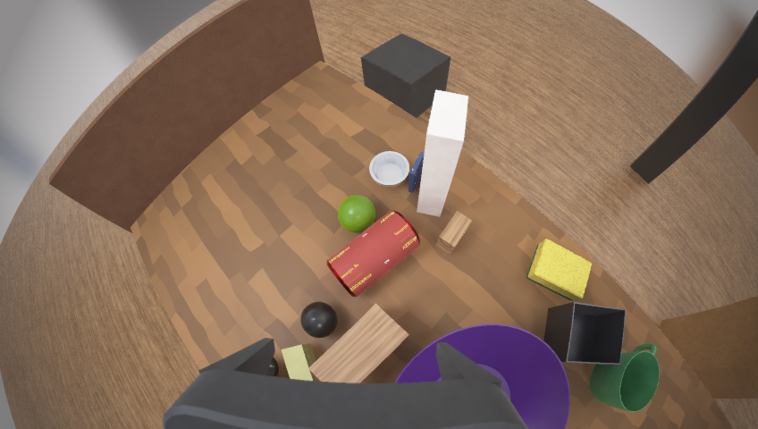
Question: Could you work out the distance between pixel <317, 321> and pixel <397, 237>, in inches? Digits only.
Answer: 6

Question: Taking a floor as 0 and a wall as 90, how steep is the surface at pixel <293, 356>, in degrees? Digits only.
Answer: 0

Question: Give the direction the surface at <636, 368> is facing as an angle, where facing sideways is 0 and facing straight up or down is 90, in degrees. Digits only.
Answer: 5

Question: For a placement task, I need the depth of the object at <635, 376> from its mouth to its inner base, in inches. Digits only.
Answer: 3

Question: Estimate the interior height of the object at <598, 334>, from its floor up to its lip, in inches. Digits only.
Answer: 3

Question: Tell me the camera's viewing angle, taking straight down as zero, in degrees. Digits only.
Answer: 23

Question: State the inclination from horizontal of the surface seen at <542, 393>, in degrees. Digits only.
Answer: 55

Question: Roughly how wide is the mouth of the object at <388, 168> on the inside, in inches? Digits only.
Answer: 2

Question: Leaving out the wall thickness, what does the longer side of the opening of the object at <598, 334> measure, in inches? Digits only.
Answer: 4

